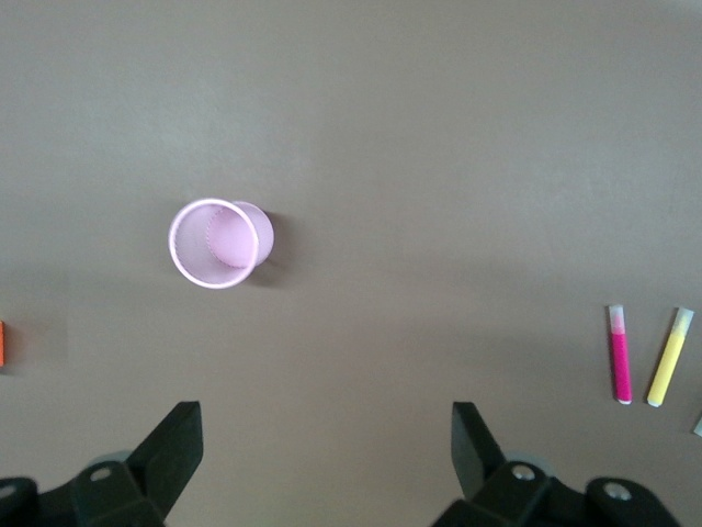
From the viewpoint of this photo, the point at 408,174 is 509 millimetres away.
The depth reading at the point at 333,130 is 500 millimetres.
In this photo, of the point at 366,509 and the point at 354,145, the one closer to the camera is the point at 354,145.
